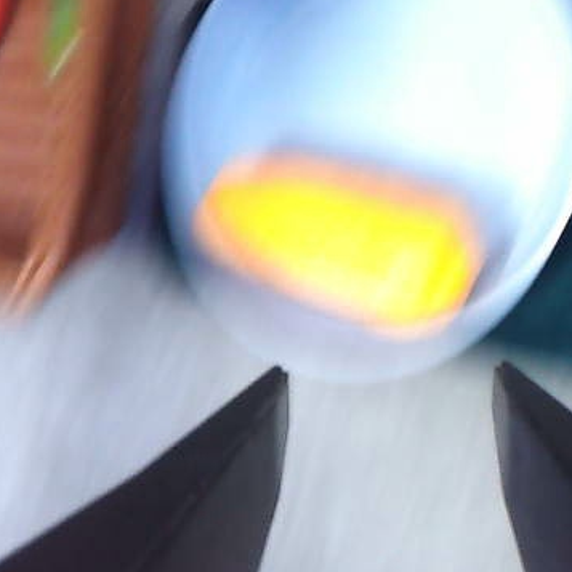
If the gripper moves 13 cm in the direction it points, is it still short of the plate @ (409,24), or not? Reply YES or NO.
YES.

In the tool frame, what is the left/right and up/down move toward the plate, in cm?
Go 0.8 cm right and 3.5 cm up.

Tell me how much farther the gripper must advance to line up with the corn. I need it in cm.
Estimated 14.8 cm.

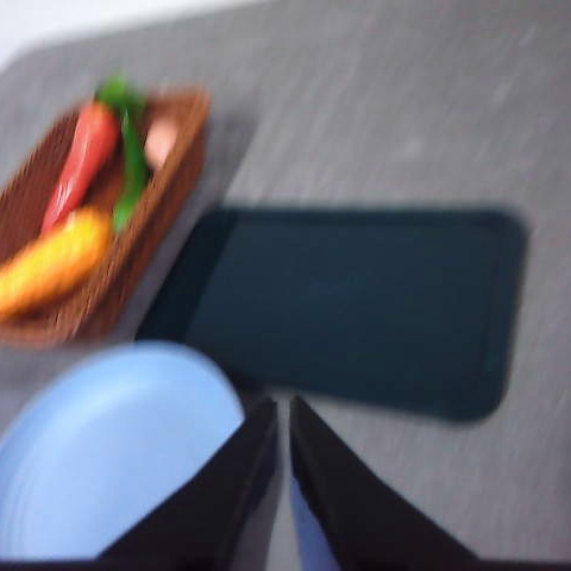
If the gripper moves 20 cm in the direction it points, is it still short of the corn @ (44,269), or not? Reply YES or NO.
YES.

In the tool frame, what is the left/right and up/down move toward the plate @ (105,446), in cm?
Go 11.9 cm left and 16.2 cm down.

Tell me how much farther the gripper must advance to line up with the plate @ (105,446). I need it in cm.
Estimated 19.5 cm.

